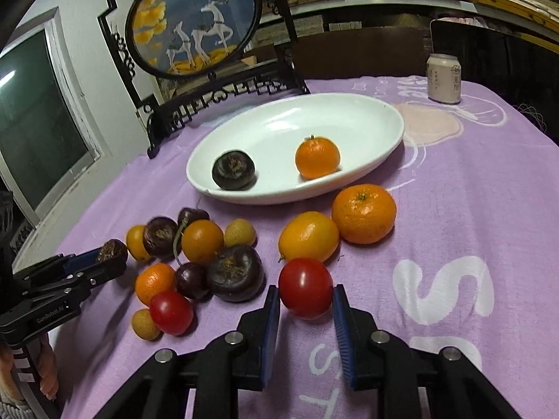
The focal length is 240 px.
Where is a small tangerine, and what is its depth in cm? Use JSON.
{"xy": [318, 158], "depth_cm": 19.9}
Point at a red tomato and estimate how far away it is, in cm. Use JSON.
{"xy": [305, 288], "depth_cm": 11.6}
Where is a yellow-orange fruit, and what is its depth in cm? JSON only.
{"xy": [308, 235], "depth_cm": 14.9}
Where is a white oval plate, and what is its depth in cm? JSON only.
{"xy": [349, 117], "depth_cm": 30.4}
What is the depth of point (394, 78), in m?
0.468
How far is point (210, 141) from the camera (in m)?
0.298
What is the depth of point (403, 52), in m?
0.783
